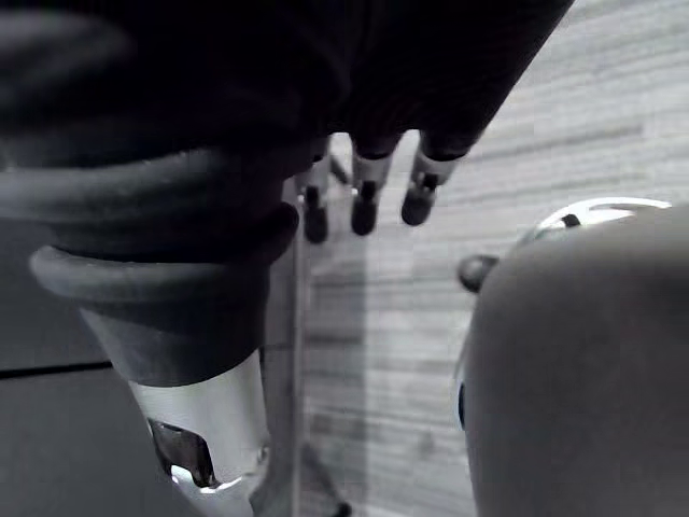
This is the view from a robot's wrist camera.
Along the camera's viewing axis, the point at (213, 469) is 77 mm out.
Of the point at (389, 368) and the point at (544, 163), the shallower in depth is the point at (544, 163).
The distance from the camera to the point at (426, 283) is 583 mm.
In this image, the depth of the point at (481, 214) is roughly 545 mm.
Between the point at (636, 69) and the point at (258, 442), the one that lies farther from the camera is the point at (636, 69).
